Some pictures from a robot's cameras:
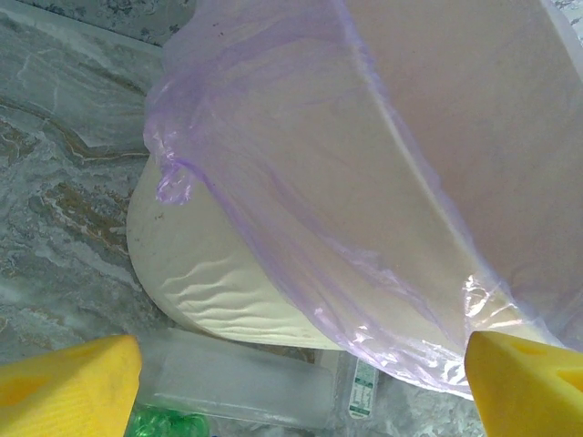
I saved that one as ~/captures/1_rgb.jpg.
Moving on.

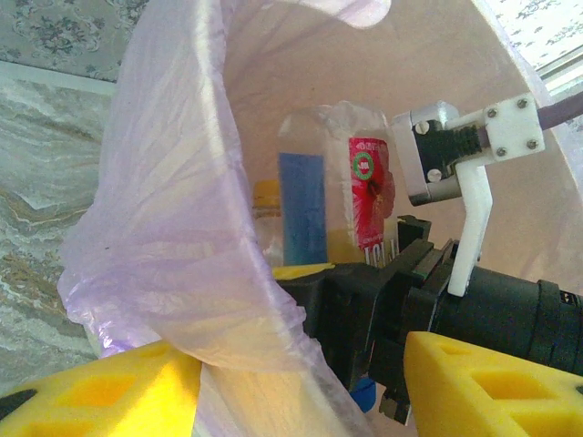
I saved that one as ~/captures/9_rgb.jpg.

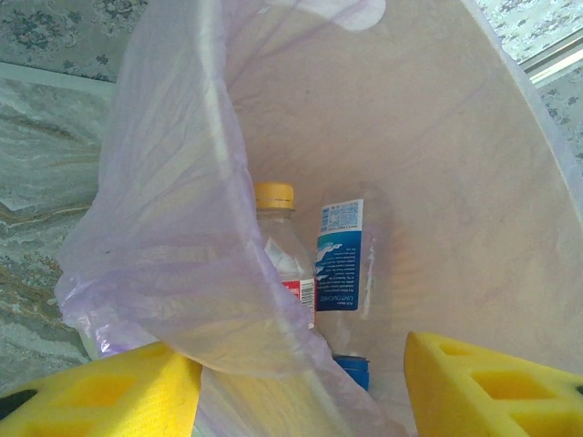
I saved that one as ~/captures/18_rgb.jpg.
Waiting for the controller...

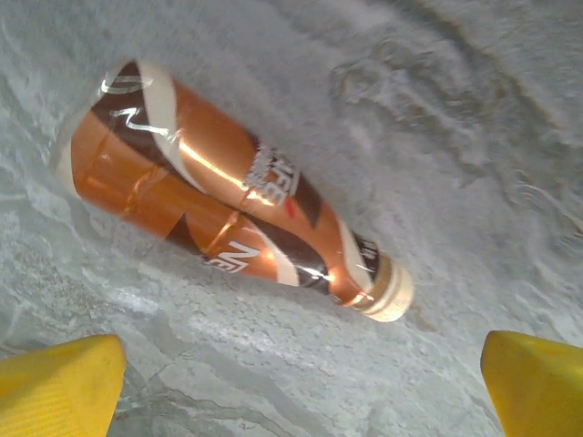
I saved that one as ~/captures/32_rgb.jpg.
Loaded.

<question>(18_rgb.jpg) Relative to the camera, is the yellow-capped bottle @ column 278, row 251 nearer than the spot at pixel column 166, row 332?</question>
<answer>no</answer>
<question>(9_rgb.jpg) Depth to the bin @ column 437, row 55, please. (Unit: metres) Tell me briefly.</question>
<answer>About 0.233 metres.</answer>
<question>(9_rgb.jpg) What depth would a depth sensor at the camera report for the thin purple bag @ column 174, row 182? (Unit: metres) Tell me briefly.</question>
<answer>0.076 metres, roughly.</answer>
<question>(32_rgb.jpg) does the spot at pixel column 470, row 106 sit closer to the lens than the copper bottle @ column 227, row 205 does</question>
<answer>no</answer>
